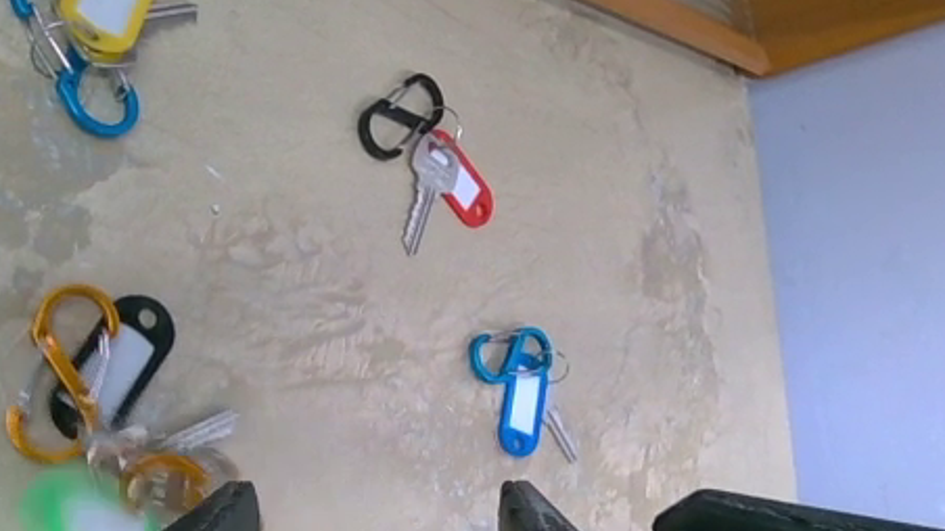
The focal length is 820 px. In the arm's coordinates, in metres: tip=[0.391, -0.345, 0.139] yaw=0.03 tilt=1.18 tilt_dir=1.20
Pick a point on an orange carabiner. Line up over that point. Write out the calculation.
Orange carabiner: at (57, 360)
Where the gripper would land: (97, 504)
Error right in the picture ≈ -0.017 m
Error up in the picture ≈ 0.039 m
Picture right, in the arm's axes = (cos(yaw), sin(yaw)) = (cos(0.03), sin(0.03)) = (1.000, 0.030)
Picture up, in the arm's axes = (-sin(yaw), cos(yaw)) = (-0.030, 1.000)
Move = error right × picture right + error up × picture up = -0.017 × (1.000, 0.030) + 0.039 × (-0.030, 1.000) = (-0.018, 0.038) m
New position = tip + move = (0.391, -0.345) + (-0.018, 0.038) = (0.373, -0.307) m
Distance to move = √((-0.018)² + 0.038²) = 0.042 m
Lined up before moving (within 0.02 m)? 0.042 ≥ 0.02, so no
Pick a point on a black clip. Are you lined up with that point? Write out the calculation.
Black clip: at (419, 124)
Where the gripper would land: (97, 504)
Error right in the picture ≈ 0.117 m
Error up in the picture ≈ 0.155 m
Picture right, in the arm's axes = (cos(yaw), sin(yaw)) = (cos(0.03), sin(0.03)) = (1.000, 0.030)
Picture up, in the arm's axes = (-sin(yaw), cos(yaw)) = (-0.030, 1.000)
Move = error right × picture right + error up × picture up = 0.117 × (1.000, 0.030) + 0.155 × (-0.030, 1.000) = (0.112, 0.159) m
New position = tip + move = (0.391, -0.345) + (0.112, 0.159) = (0.503, -0.186) m
Distance to move = √(0.112² + 0.159²) = 0.194 m
Lined up (within 0.02 m)? 0.194 ≥ 0.02, so no
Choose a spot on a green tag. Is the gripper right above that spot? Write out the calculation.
Green tag: at (74, 511)
Where the gripper would land: (97, 504)
Error right in the picture ≈ -0.006 m
Error up in the picture ≈ -0.002 m
Picture right, in the arm's axes = (cos(yaw), sin(yaw)) = (cos(0.03), sin(0.03)) = (1.000, 0.030)
Picture up, in the arm's axes = (-sin(yaw), cos(yaw)) = (-0.030, 1.000)
Move = error right × picture right + error up × picture up = -0.006 × (1.000, 0.030) + (-0.002) × (-0.030, 1.000) = (-0.006, -0.002) m
New position = tip + move = (0.391, -0.345) + (-0.006, -0.002) = (0.385, -0.347) m
Distance to move = √((-0.006)² + (-0.002)²) = 0.006 m
Lined up (within 0.02 m)? 0.006 < 0.02, so yes
